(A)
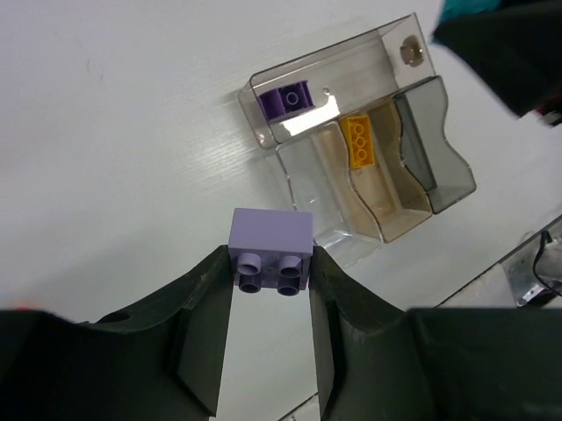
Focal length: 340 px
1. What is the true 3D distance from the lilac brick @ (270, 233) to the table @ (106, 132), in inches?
12
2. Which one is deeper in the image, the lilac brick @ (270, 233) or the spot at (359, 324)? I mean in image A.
lilac brick @ (270, 233)
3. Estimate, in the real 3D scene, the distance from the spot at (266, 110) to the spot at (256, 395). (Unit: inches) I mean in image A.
14
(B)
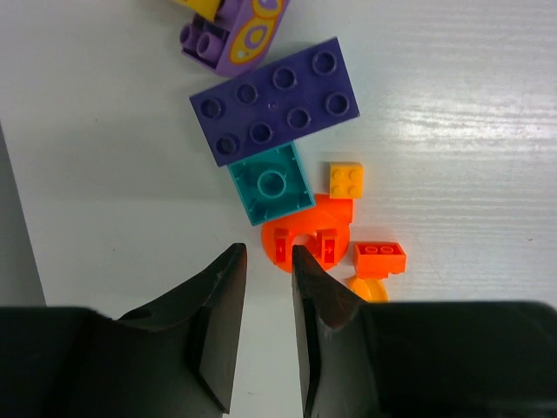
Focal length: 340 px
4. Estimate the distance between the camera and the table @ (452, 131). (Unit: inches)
6
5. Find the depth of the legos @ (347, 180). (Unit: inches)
6
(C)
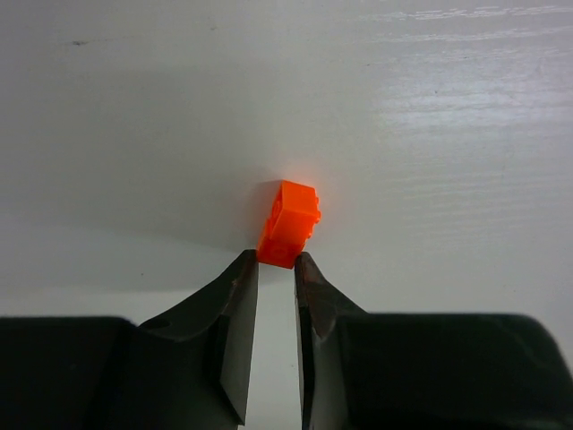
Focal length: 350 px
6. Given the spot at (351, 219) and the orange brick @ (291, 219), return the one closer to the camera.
orange brick @ (291, 219)
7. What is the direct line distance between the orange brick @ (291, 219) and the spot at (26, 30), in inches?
4
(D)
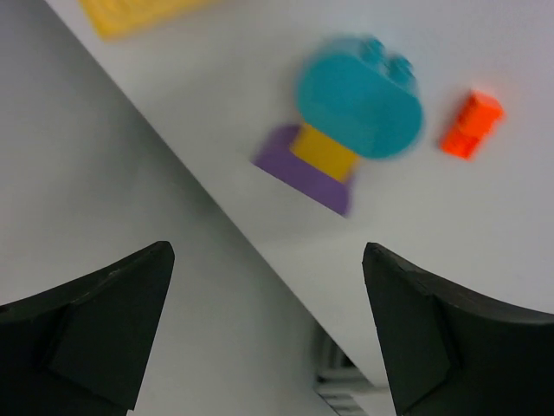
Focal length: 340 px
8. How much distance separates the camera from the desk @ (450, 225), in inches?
9
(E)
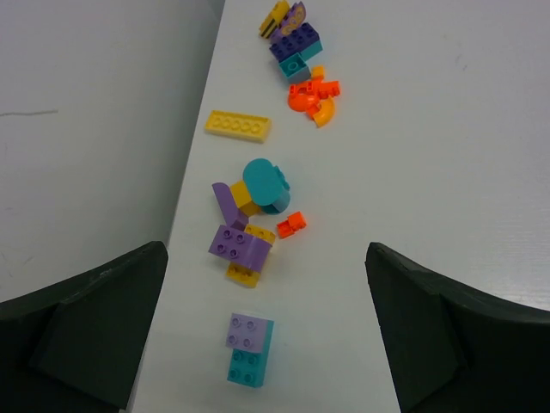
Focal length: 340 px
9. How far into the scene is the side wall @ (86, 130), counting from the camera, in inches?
16
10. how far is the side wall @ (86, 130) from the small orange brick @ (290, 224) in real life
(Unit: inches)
11
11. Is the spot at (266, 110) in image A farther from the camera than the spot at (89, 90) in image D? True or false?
True
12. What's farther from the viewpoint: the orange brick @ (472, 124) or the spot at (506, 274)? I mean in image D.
spot at (506, 274)
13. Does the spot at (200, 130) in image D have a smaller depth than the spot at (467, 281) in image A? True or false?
True
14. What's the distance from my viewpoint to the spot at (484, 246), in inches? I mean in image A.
22
